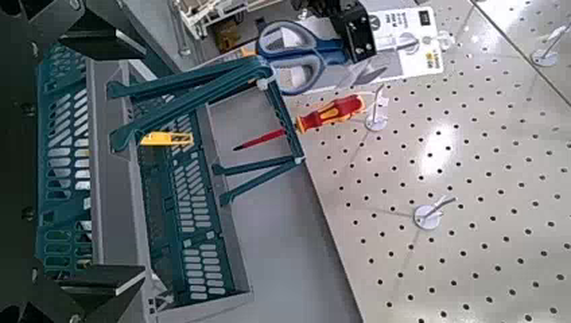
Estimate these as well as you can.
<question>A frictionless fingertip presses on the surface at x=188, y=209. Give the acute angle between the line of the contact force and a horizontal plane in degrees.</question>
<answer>88</answer>
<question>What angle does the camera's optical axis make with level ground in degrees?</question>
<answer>64</answer>
